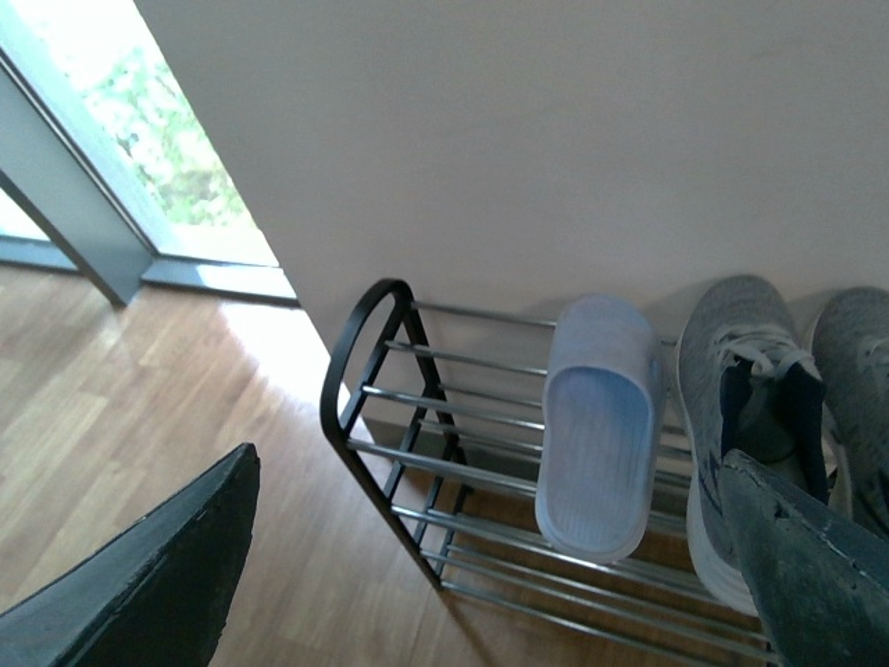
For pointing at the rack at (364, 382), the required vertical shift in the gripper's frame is down.
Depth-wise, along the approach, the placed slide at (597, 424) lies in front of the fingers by 28.0 centimeters.
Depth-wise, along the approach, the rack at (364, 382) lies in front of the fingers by 36.7 centimeters.
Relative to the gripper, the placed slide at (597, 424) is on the right.
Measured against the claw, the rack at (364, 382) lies left.
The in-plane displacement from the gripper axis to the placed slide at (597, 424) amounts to 11.5 centimeters to the right and 21.5 centimeters down.
